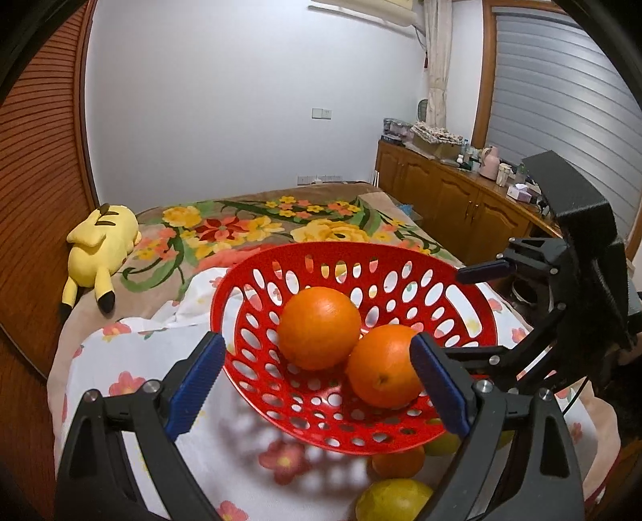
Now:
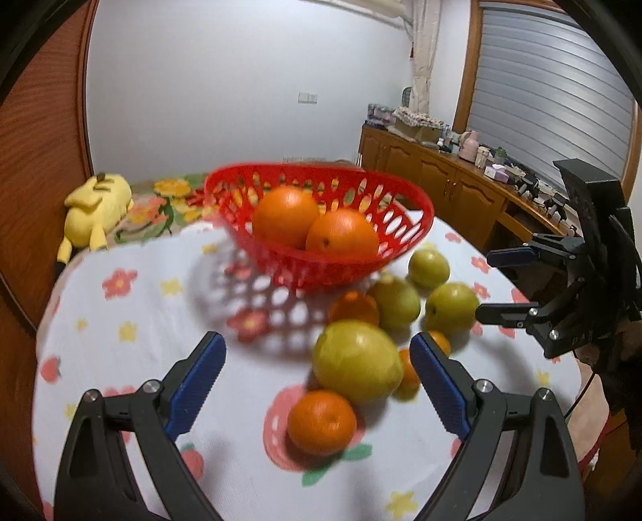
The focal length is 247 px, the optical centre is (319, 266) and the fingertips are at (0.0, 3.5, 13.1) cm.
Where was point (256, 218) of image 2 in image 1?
[283, 331]
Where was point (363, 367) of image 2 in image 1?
out of view
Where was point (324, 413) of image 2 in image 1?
out of view
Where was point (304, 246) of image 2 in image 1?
[345, 371]
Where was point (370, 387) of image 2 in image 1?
out of view
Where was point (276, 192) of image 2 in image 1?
[306, 297]
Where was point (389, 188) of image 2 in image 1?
[439, 276]
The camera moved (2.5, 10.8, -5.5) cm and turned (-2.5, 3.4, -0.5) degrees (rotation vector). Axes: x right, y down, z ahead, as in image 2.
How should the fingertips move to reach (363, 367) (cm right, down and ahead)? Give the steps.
Match in image 1: out of view, so can't triangulate
Depth by eye ≈ 14.7 cm
Right of the camera ≈ 2.8 cm
Down from the camera ≈ 6.5 cm
From the fingertips = (right, down, depth) − fingertips = (2.8, 6.5, 14.7) − (0.0, 3.5, 13.1) = (2.8, 3.0, 1.6) cm
Is that point where the fingertips would close? no
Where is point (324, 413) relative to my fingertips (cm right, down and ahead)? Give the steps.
Match in image 1: out of view, so can't triangulate
Depth by eye ≈ 13.2 cm
Right of the camera ≈ 0.4 cm
Down from the camera ≈ 9.0 cm
From the fingertips = (right, down, depth) − fingertips = (0.4, 9.0, 13.2) − (0.0, 3.5, 13.1) = (0.4, 5.5, 0.1) cm
Is that point where the fingertips would close? no
